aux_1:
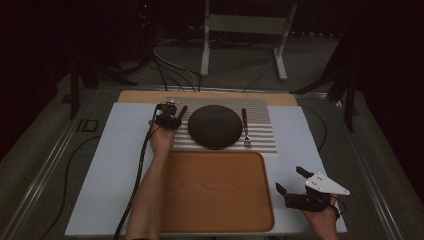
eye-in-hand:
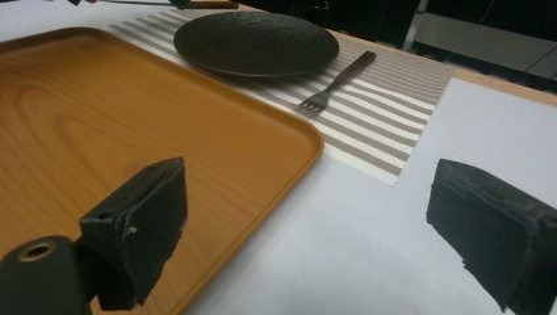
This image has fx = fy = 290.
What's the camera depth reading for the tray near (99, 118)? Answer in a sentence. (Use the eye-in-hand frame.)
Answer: Its depth is about 10 inches.
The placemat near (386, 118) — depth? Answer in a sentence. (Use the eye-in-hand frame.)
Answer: The placemat near (386, 118) sits about 12 inches away.
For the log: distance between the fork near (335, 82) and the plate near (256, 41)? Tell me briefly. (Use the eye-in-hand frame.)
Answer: Roughly 5 inches.
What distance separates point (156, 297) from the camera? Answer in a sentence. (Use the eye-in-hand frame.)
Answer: The depth is 6 inches.
